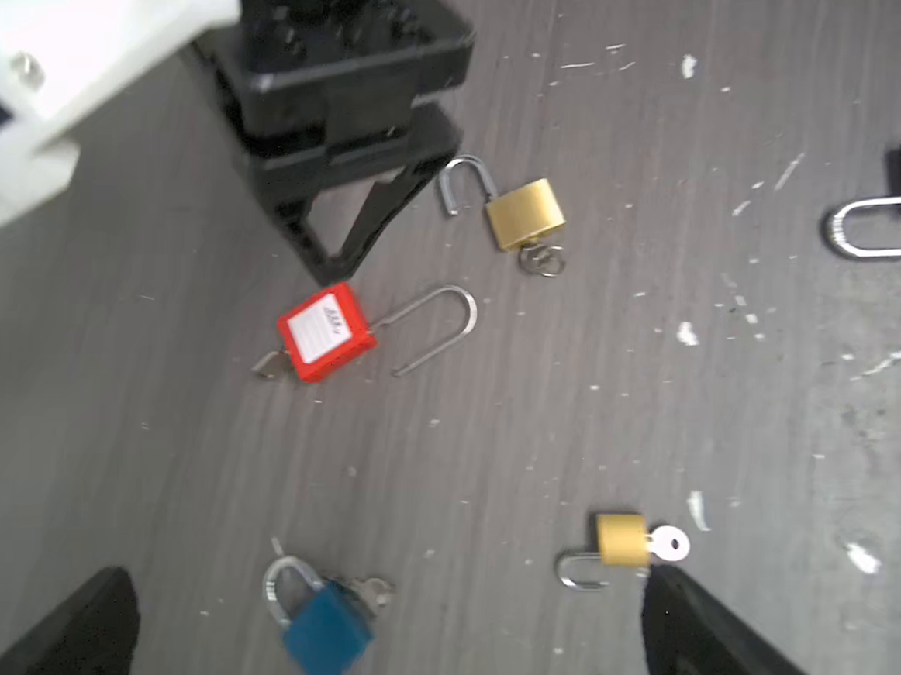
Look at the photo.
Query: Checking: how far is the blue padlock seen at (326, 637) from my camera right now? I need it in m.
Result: 0.265 m
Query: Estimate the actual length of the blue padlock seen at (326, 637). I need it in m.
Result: 0.065 m
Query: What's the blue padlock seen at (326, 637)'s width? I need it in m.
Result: 0.041 m
